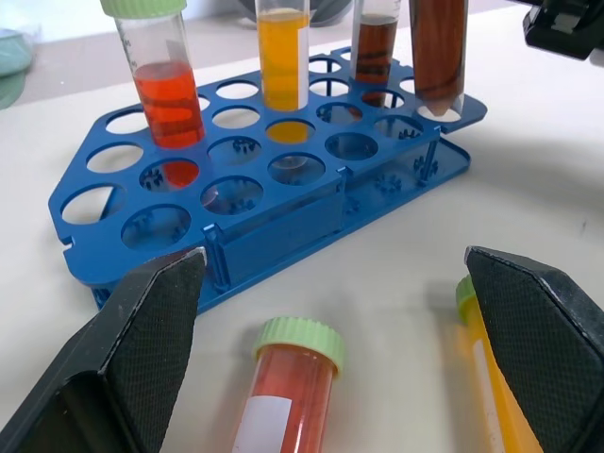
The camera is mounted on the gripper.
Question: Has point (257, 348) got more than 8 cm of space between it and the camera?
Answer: yes

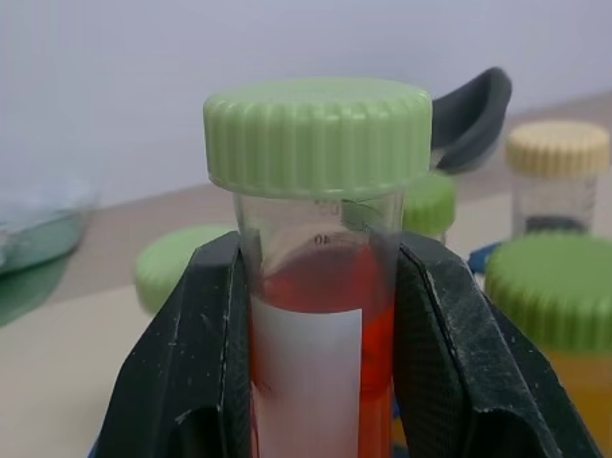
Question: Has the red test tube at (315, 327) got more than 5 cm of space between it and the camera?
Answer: yes

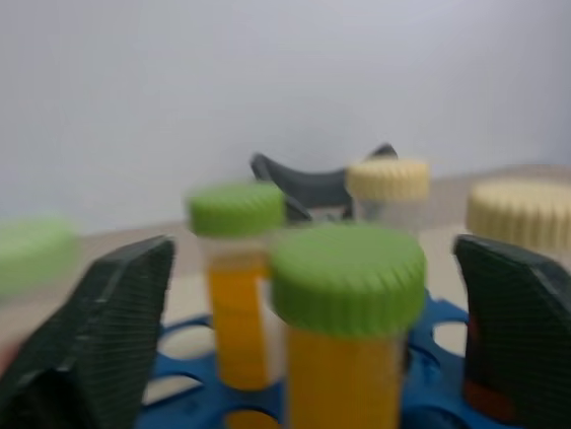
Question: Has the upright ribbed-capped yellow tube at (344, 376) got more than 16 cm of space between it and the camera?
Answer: no

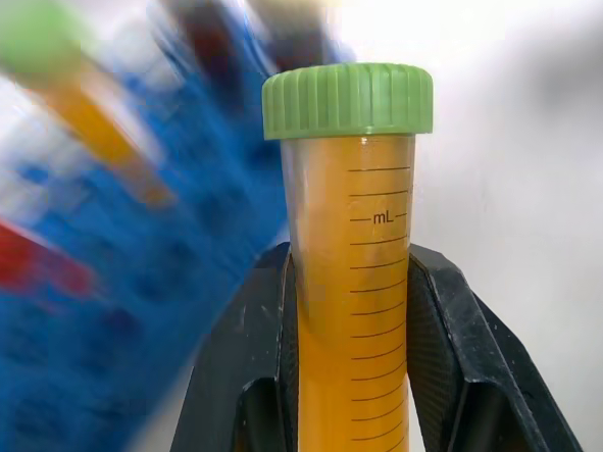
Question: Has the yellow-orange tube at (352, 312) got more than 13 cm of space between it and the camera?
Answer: no

